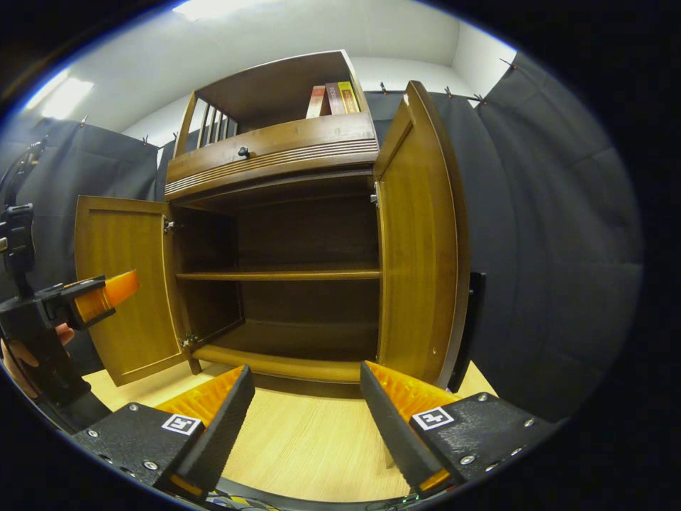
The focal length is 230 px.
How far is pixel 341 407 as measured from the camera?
423mm

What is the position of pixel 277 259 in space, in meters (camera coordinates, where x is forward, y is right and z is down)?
(0.773, -0.222, 0.015)

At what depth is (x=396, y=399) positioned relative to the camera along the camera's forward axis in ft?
0.301

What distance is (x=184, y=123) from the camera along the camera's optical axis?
18.31 inches

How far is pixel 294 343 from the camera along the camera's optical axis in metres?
0.634

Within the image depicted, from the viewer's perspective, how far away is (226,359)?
1.647 feet

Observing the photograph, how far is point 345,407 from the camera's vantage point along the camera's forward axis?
423 millimetres

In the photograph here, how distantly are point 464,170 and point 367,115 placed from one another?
1.583 feet

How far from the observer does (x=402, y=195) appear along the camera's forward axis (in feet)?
0.813

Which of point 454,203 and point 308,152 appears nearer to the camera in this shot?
point 454,203

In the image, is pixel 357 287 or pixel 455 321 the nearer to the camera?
pixel 455 321

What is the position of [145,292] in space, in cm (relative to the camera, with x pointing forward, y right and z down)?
(38.6, -46.1, 10.1)

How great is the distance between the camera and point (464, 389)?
291 mm

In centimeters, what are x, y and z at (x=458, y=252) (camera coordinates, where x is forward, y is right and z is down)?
(13.3, 7.7, -0.3)

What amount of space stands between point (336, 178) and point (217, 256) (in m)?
0.505

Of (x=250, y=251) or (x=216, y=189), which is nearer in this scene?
(x=216, y=189)

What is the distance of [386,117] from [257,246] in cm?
76.9

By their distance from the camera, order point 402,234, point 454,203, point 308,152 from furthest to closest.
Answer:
point 308,152
point 402,234
point 454,203

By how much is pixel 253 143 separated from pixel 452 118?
2.690 feet

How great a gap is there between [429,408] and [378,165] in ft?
1.186

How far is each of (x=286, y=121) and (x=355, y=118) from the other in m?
0.523

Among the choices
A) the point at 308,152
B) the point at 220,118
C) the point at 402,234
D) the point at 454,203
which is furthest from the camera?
the point at 220,118

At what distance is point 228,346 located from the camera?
570mm
